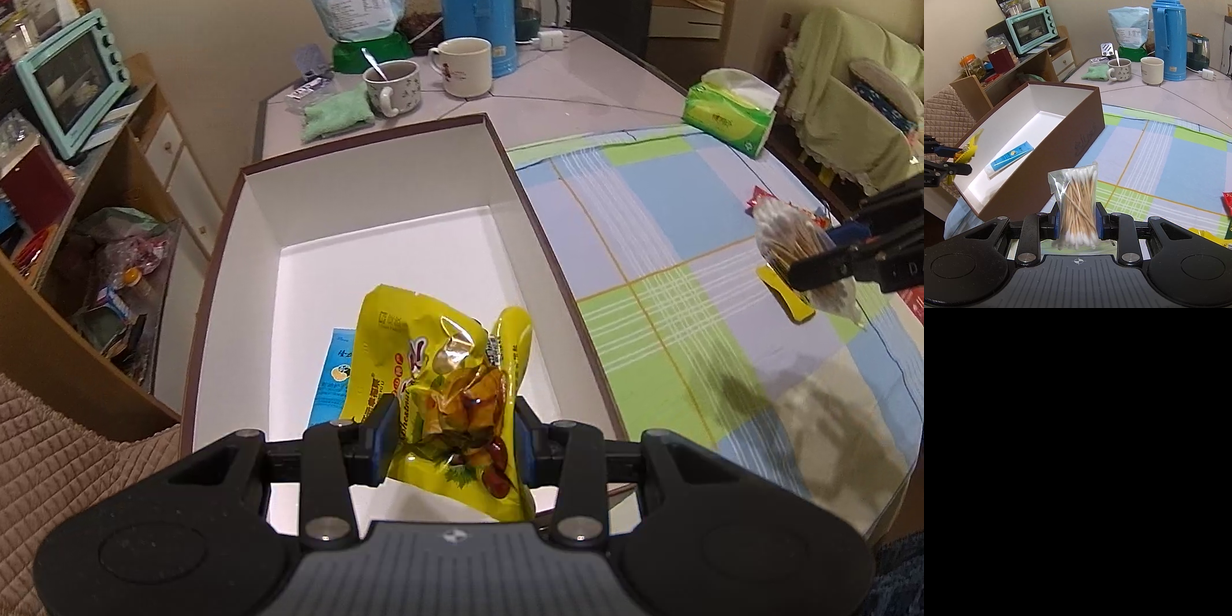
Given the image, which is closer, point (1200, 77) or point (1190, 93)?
point (1190, 93)

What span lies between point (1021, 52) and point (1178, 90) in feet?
3.313

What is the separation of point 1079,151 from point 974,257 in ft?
1.143

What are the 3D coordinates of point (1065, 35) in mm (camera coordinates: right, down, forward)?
(-106, -1007, 1248)

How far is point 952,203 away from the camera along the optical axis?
1.110 m

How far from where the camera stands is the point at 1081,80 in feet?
2.263

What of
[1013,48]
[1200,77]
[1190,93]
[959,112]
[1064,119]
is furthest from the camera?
[1013,48]

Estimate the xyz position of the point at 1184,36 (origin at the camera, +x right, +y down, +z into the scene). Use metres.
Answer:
(0.368, -0.419, 0.430)

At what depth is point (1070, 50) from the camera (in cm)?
134.5

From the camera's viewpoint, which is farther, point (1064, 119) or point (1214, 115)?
point (1214, 115)

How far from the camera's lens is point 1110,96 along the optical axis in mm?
557

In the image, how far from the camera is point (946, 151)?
0.781ft

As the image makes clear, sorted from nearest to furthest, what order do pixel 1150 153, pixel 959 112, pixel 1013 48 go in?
pixel 1150 153 → pixel 959 112 → pixel 1013 48

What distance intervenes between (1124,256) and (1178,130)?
0.426 m

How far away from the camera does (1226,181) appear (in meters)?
0.276

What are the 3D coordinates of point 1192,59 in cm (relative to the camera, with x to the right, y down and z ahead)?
(48.3, -41.0, 55.2)

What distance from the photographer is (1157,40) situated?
0.502 metres

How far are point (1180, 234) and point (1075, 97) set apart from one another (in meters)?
0.415

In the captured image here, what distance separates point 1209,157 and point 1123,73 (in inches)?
16.34

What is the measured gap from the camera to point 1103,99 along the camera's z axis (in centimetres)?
55.5

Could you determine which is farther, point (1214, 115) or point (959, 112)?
point (959, 112)

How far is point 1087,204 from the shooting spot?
12.7cm

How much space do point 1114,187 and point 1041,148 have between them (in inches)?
6.26
